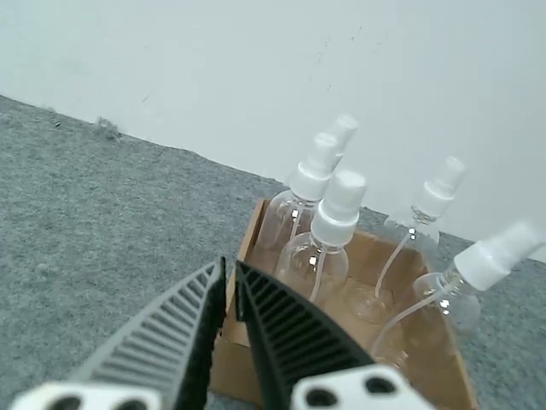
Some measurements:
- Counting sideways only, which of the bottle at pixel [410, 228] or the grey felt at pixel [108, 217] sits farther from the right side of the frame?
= the grey felt
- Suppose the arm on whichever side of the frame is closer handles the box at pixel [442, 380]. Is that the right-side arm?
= yes
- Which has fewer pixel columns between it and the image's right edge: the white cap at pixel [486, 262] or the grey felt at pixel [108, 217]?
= the white cap
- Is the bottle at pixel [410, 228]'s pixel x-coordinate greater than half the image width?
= yes
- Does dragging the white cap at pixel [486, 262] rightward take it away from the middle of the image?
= yes
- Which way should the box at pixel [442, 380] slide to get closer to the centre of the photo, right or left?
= left
